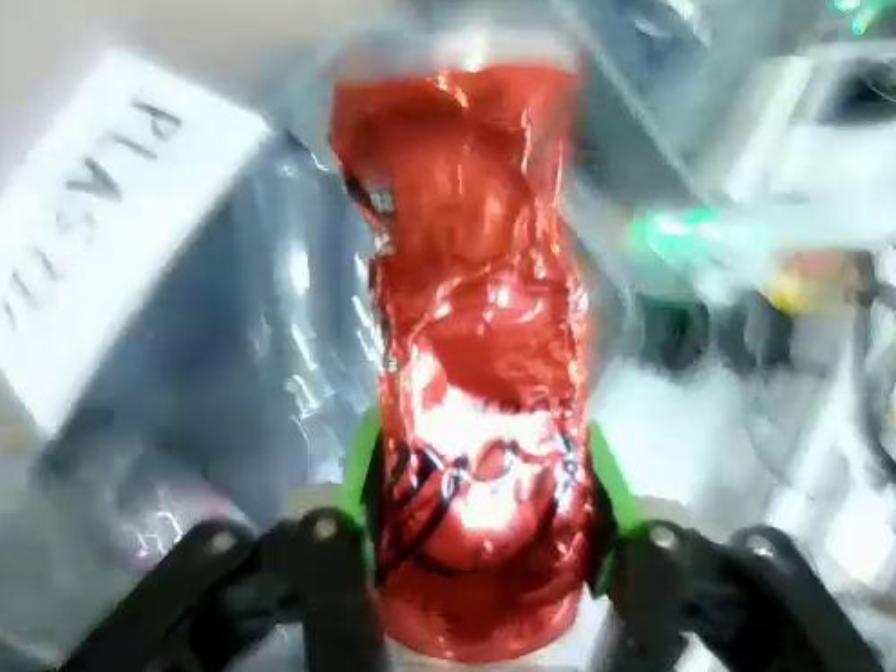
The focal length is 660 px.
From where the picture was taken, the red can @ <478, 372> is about 12 centimeters away.
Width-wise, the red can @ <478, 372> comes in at 4 centimeters.
